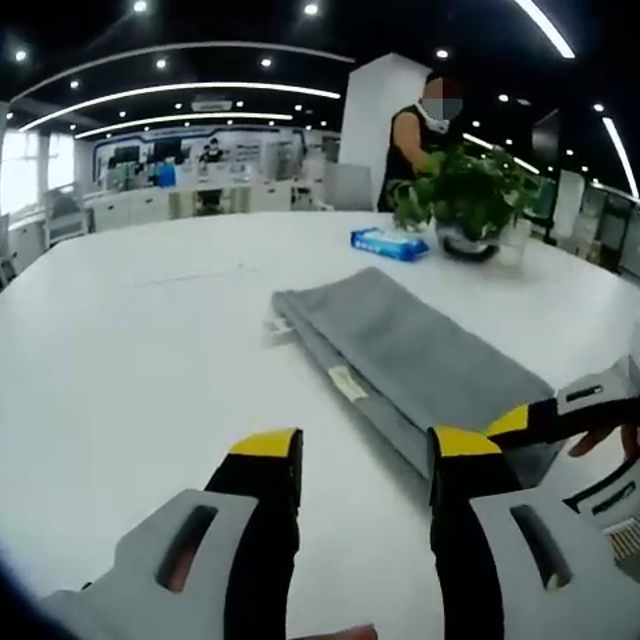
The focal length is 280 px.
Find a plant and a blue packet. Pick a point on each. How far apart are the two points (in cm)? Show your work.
Plant: pixel (474, 194), depth: about 57.9 cm
Blue packet: pixel (388, 243), depth: about 62.2 cm
Gap in the image plane: about 23.2 cm
Depth gap = 62.2 - 57.9 = 4.3 cm
Total distance = sqrt(gap in the image plane^2 + depth gap^2) = sqrt(23.2^2 + 4.3^2) = 23.6 cm
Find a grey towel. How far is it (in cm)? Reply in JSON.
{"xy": [418, 374], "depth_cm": 25.9}
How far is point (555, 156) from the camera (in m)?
1.22
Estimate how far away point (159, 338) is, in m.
0.27
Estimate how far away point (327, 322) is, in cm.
32.9
